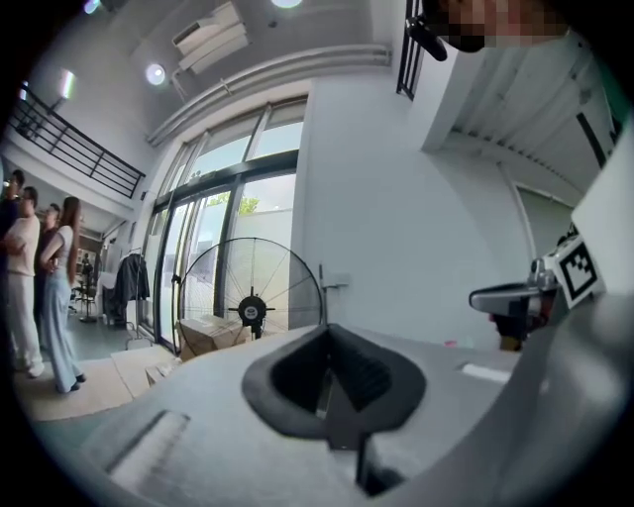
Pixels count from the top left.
Input: Estimate how far from the lens the spot at pixel (450, 313) is.
Output: It's 79.4 cm away.
Input: Camera-to-spot at pixel (298, 246) range?
Output: I'd say 104.2 cm.
Input: Camera-to-spot at pixel (382, 266) range?
Output: The spot at pixel (382, 266) sits about 93.5 cm away.
